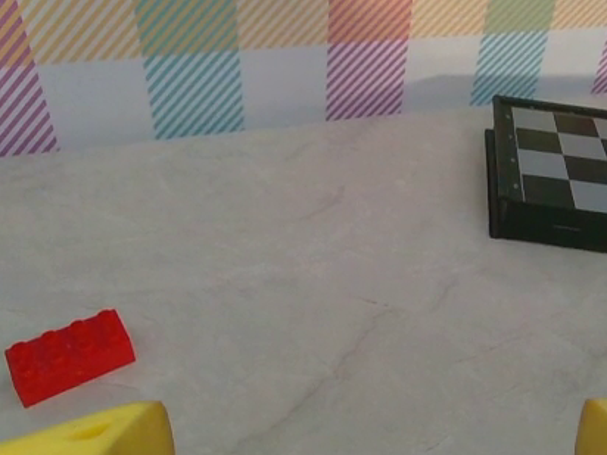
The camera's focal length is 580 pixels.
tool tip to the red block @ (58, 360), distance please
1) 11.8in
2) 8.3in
1
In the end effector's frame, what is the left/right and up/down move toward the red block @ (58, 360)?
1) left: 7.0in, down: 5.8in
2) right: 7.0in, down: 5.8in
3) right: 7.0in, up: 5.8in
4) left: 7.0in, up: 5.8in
1
